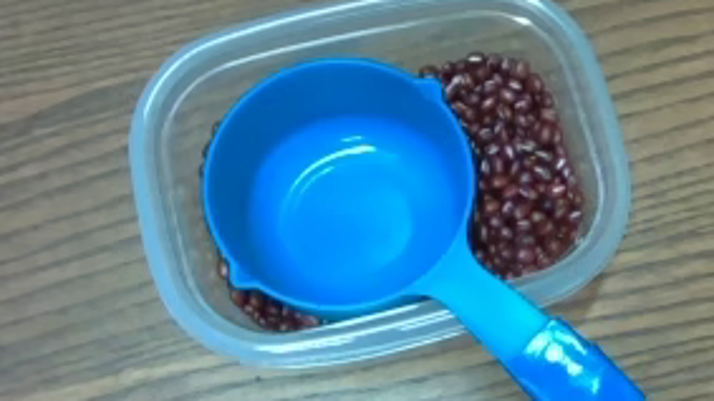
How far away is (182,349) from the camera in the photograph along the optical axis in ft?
1.11

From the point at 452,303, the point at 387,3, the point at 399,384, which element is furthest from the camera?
the point at 399,384

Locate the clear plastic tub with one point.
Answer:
(175, 104)

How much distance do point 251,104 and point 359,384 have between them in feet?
0.39

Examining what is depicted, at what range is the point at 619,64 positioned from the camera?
355 millimetres

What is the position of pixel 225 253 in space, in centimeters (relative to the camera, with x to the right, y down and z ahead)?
(-4.0, 1.7, 26.9)

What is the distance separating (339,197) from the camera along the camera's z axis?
314mm

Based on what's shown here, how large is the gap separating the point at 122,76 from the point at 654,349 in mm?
250

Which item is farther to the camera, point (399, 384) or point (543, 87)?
point (399, 384)

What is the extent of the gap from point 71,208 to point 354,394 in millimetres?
137

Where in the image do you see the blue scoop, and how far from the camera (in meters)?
(341, 192), 0.314 meters

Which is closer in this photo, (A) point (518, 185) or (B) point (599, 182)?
(B) point (599, 182)

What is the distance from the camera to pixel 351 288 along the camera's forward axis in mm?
295

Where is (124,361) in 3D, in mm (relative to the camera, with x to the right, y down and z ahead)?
(-89, 64, 340)

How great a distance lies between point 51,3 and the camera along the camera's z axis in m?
0.39

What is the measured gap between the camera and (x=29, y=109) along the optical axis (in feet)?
1.22

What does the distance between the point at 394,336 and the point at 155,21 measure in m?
0.19

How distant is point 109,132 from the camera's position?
36.7 cm

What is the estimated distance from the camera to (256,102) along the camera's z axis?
0.29 m
